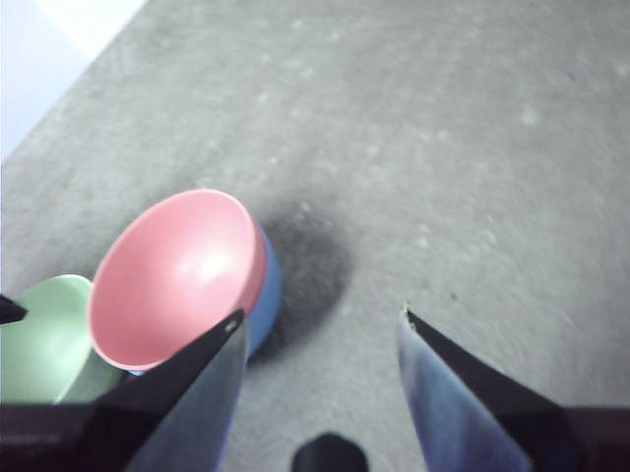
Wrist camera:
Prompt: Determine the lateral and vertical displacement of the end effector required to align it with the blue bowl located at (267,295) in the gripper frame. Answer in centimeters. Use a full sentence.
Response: The in-plane displacement from the gripper axis to the blue bowl located at (267,295) amounts to 4 centimeters left and 8 centimeters down.

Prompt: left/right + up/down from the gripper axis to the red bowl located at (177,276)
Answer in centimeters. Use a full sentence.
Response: Aligning the claw with the red bowl located at (177,276) in the end effector's frame takes 13 centimeters left and 10 centimeters down.

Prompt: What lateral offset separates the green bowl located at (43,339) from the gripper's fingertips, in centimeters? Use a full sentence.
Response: Compared with the fingertips, the green bowl located at (43,339) sits off to the side by 28 centimeters left.

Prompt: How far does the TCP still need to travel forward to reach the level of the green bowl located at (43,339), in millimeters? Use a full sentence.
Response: The along-axis distance from the fingertips to the green bowl located at (43,339) works out to 263 millimeters.

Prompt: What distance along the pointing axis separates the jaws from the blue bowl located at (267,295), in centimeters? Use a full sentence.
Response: Moving straight along its axis, the tool tip reaches the level of the blue bowl located at (267,295) after 16 centimeters.

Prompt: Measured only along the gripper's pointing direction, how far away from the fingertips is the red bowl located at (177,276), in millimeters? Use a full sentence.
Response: To be level with the red bowl located at (177,276), the gripper must still advance 238 millimeters.

